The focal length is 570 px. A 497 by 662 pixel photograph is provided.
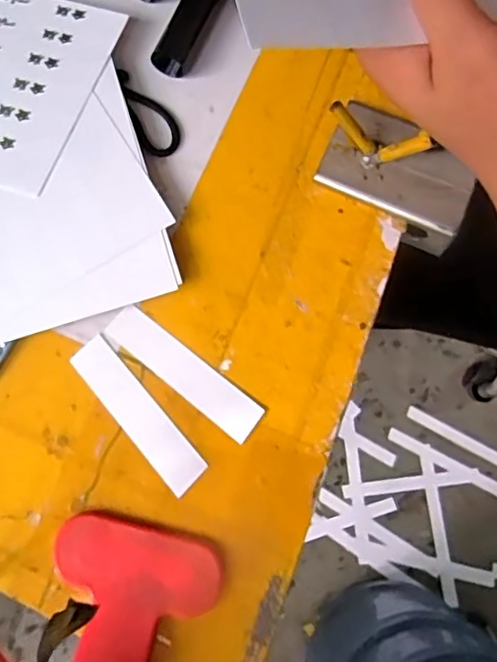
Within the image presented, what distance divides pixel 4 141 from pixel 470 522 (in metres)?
0.930

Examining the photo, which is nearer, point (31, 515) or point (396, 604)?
point (31, 515)

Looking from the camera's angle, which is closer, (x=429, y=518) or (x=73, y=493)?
(x=73, y=493)

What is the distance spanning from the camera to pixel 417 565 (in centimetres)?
98.6

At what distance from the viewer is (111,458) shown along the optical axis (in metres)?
0.291

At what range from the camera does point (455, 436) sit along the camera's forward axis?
3.330ft

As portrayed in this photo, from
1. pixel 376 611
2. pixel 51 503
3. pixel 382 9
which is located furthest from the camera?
pixel 376 611

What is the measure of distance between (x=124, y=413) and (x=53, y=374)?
42 millimetres

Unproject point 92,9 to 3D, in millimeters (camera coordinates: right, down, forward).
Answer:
(-96, -198, 314)

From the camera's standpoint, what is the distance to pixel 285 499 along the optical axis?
0.287 metres

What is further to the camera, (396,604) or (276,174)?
(396,604)

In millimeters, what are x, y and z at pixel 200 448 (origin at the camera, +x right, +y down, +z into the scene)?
(-24, 52, 291)

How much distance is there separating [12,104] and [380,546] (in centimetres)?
88.2

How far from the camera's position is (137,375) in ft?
0.974

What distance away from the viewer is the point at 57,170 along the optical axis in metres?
0.298

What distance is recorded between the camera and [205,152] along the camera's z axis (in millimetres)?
314

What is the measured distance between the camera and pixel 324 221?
0.309 m

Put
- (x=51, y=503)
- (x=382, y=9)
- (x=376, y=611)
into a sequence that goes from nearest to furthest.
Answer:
1. (x=382, y=9)
2. (x=51, y=503)
3. (x=376, y=611)

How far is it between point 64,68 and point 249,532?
0.874 feet

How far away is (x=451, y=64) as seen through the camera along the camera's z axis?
18.9cm

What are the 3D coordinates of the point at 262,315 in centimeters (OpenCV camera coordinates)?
(0.7, -1.1, 30.2)

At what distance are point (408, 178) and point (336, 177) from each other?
0.039 m

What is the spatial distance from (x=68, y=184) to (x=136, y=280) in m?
0.066
